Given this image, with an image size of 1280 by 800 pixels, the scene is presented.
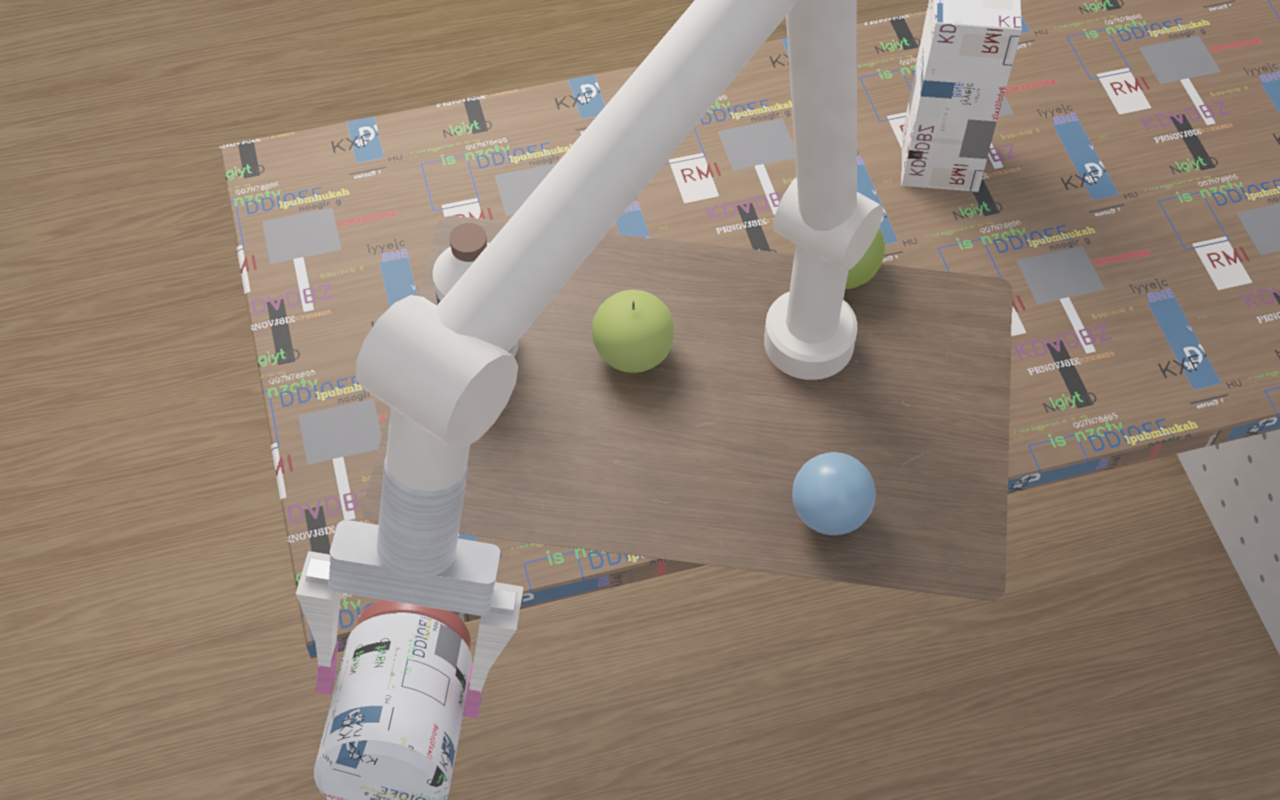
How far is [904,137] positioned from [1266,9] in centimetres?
43.2

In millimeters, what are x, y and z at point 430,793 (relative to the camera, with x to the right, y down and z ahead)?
(-133, 250, 1070)

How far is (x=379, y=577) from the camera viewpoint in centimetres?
101.1

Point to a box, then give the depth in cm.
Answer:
(958, 91), 147.2 cm

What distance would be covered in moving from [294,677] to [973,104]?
1.192 metres

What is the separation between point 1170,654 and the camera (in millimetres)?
2207

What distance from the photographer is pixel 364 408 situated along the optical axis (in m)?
1.446

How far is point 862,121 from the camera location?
1.628m

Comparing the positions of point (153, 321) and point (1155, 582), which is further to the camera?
point (153, 321)

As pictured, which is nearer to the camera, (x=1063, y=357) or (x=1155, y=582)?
(x=1063, y=357)

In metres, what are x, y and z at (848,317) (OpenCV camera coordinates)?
(0.180, -0.071, 1.457)

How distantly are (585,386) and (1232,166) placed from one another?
66.0 cm

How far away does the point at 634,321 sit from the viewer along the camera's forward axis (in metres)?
1.418

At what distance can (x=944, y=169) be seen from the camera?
5.114 ft

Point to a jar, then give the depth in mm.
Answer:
[396, 706], 1068 mm

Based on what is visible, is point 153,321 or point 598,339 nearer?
point 598,339

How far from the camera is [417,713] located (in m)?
1.070

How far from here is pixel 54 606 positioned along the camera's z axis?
2.235 metres

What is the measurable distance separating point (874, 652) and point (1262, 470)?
546 mm
